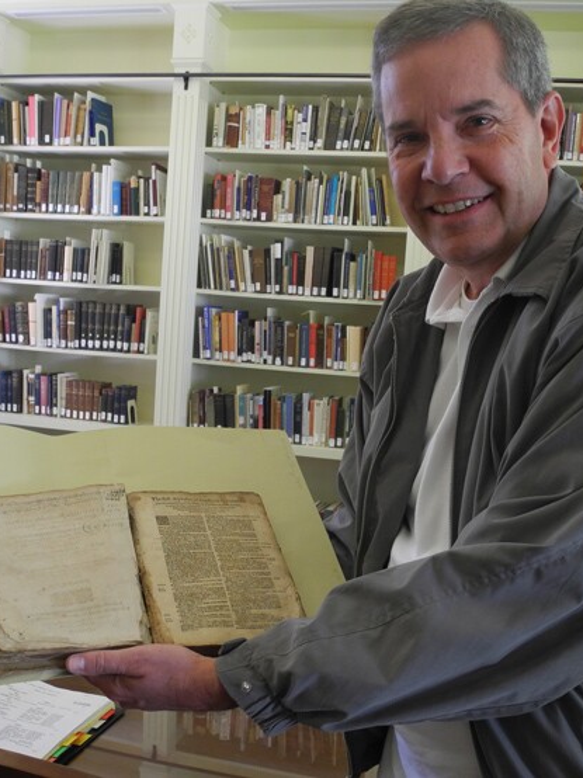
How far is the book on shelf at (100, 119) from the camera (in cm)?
474.6
